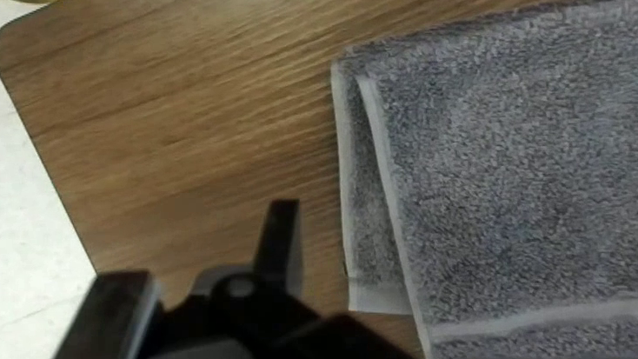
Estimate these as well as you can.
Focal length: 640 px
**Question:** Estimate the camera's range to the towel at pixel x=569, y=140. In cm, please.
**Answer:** ~29.3 cm

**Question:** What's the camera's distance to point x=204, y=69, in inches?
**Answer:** ~12.6 in

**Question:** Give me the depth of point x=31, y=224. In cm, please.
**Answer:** ~115.0 cm

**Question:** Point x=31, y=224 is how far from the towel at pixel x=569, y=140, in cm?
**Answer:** ~105.6 cm

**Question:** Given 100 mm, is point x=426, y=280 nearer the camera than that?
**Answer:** nope

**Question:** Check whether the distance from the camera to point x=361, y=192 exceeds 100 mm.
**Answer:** yep

